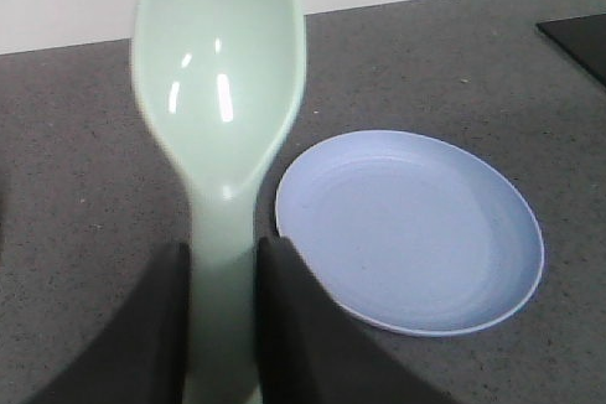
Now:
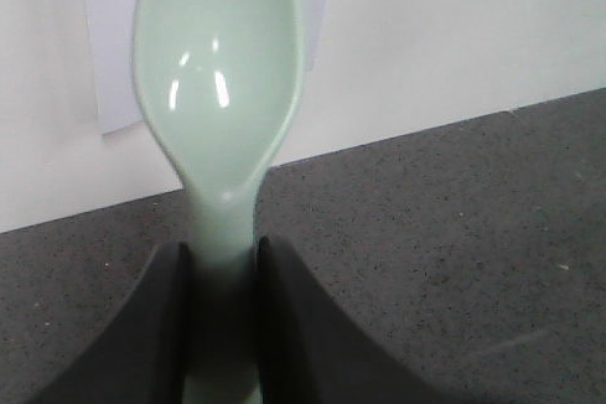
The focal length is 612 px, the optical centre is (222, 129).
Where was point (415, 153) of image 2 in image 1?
[374, 17]
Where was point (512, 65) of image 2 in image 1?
out of view
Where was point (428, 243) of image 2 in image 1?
[368, 66]
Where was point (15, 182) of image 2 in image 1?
[79, 3]
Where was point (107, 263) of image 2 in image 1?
hidden
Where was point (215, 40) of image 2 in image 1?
moved
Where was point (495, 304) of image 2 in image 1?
[407, 99]
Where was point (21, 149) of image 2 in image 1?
out of view
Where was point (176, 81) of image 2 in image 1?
moved
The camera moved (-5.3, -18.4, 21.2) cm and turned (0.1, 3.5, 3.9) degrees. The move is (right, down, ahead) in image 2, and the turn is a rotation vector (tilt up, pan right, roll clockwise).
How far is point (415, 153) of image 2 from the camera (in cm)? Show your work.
Match in image 1: (374, 17)
Lens distortion: small
With the camera's turn undone = (374, 17) rotated by (-0.1, -3.5, -3.9) degrees = (327, 11)
Parallax in y = 11 - 153 = -142 px
Pixels from centre = 11 - 129 = -118 px
Depth = (focal length × move down - pixels from centre × move ahead) / parallax = (612 × (-18.4) - (-118) × 21.2) / (-142) = (-11260.8 - (-2501.6)) / (-142) = -8759.2 / (-142) = 61.7 cm
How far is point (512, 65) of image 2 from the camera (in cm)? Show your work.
Match in image 1: out of view, so can't triangulate
Depth ≈ 63.0 cm
